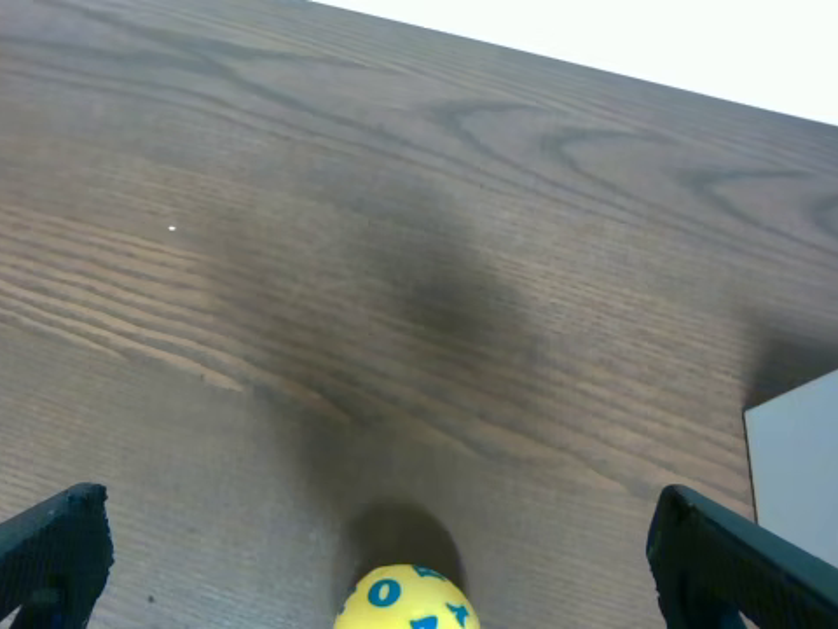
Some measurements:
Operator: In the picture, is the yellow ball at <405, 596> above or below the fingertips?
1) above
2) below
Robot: 2
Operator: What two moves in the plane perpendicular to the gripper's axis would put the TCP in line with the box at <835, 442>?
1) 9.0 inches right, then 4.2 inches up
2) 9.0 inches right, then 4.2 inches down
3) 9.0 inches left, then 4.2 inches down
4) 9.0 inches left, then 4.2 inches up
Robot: 2
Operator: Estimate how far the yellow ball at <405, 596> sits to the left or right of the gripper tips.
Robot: 0.5 inches right
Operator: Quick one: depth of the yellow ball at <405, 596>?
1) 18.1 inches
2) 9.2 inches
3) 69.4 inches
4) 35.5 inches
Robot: 2
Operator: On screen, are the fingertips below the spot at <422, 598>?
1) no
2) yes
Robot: 1
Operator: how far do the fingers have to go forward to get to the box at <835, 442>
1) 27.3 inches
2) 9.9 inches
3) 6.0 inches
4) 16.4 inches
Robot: 3
